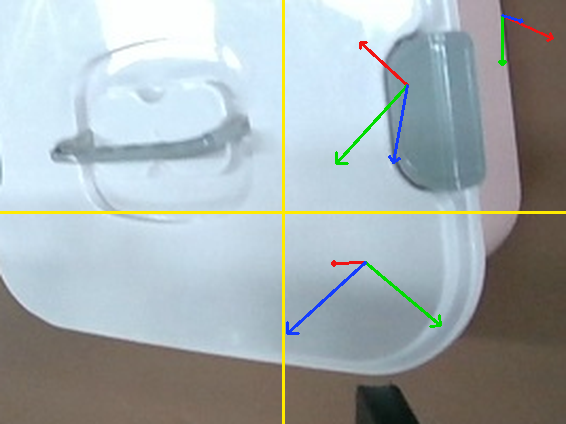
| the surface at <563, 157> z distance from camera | 0.48 m |
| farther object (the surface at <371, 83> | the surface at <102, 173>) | the surface at <102, 173> |
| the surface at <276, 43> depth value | 0.38 m |
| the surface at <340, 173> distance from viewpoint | 0.37 m |
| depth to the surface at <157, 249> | 0.45 m |
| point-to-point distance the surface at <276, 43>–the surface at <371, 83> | 0.05 m |
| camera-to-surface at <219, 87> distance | 0.40 m |
